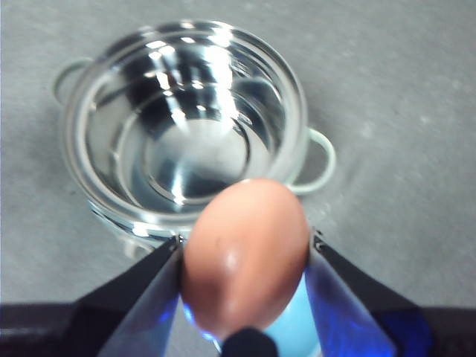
Q1. Can you estimate how wide the brown egg at 245,254 actually is? No need to be exact.
A1. 4 cm

Q2. The brown egg at 245,254 — depth? No need to be exact.
A2. 11 cm

